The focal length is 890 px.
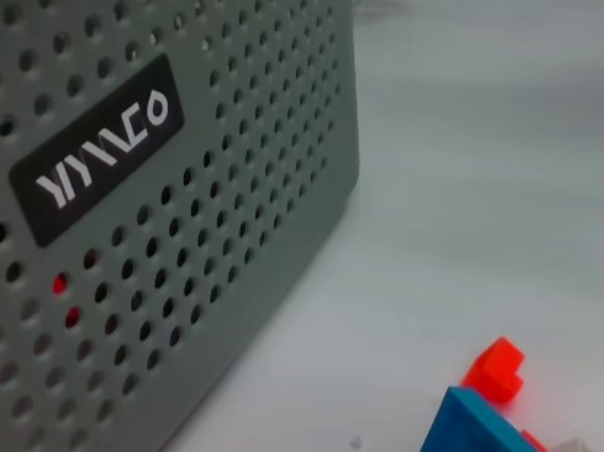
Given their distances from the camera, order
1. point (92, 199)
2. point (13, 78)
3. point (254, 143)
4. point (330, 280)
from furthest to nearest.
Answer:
point (330, 280) → point (254, 143) → point (92, 199) → point (13, 78)

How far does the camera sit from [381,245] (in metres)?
0.348

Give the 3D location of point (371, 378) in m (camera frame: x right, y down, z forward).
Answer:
(0.022, 0.049, 0.289)

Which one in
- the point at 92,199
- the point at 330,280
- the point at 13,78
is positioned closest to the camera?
the point at 13,78

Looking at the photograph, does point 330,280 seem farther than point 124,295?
Yes

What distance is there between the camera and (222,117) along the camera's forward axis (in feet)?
0.850

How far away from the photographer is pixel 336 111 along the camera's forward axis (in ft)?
1.103

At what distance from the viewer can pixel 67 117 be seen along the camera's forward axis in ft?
0.668

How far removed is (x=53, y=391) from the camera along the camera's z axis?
217 mm

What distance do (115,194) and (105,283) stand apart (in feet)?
0.075

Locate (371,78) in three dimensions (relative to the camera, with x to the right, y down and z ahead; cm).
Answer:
(3.8, -8.1, 48.1)

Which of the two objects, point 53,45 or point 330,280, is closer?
point 53,45

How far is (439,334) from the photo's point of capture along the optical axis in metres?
0.301

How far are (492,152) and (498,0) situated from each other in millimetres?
193

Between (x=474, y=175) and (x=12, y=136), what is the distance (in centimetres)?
23.5

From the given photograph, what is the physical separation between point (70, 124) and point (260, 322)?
120 millimetres

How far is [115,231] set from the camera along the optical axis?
0.225 meters

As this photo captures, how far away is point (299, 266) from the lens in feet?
1.074

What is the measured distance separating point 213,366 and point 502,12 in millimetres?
343

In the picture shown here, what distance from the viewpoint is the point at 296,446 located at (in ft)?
0.885

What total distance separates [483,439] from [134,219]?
0.347 ft

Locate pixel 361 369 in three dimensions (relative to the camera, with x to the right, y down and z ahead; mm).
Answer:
(19, 47, 293)

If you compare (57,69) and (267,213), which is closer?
(57,69)
